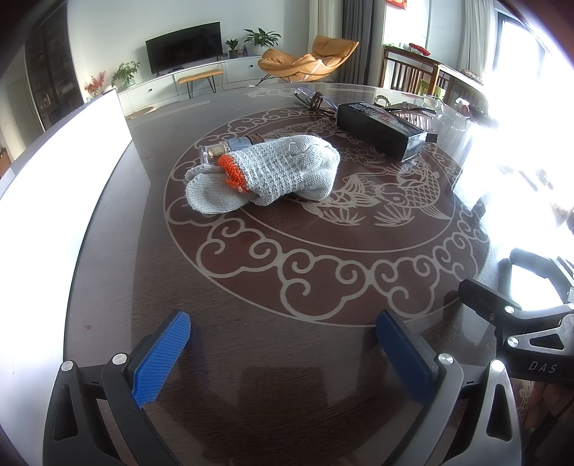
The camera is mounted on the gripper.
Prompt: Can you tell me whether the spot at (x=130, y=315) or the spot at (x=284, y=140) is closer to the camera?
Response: the spot at (x=130, y=315)

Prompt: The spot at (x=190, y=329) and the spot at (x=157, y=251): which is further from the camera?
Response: the spot at (x=157, y=251)

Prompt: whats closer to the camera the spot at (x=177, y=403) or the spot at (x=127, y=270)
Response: the spot at (x=177, y=403)

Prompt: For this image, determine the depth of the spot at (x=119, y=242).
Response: 6.4 inches

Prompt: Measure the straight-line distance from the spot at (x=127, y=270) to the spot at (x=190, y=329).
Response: 3.1 inches

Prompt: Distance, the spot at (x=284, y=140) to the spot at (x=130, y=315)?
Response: 6.7 inches

